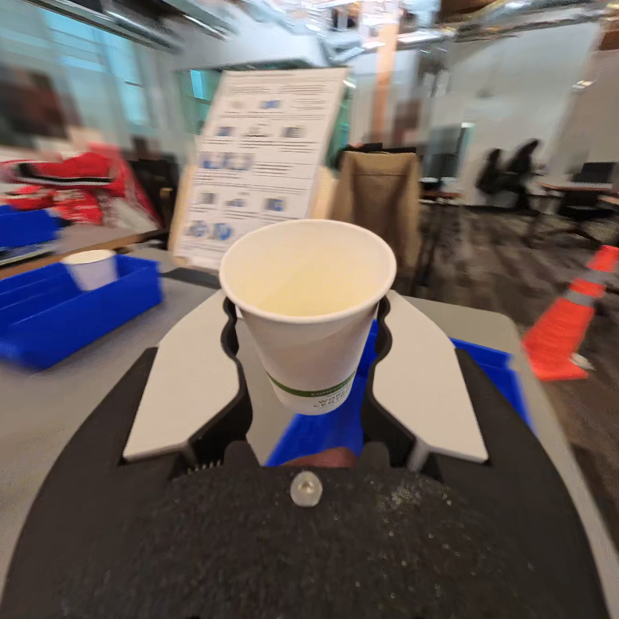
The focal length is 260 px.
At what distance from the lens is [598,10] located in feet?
11.079

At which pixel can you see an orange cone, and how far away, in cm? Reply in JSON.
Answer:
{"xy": [566, 318], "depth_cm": 133.7}

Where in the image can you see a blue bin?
(482,365)

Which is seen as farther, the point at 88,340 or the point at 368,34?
the point at 368,34

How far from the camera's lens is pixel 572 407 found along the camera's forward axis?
126.6 cm

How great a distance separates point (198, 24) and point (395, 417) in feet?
22.198

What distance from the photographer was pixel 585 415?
1.230 metres

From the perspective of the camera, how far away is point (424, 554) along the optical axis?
4.2 centimetres

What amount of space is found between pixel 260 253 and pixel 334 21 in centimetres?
631.7

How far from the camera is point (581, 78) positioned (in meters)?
4.347

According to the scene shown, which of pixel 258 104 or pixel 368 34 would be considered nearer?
pixel 258 104

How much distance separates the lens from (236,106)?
1.814 ft

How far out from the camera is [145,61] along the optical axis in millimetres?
4842

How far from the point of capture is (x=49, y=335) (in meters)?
0.440

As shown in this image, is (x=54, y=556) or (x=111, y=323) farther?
(x=111, y=323)

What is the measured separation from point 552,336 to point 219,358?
73.46 inches

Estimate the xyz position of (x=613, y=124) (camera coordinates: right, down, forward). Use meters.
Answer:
(5.205, -3.162, 4.449)

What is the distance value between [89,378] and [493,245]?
4.321 metres

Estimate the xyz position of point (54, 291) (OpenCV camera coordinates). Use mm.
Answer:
(-586, -40, 598)
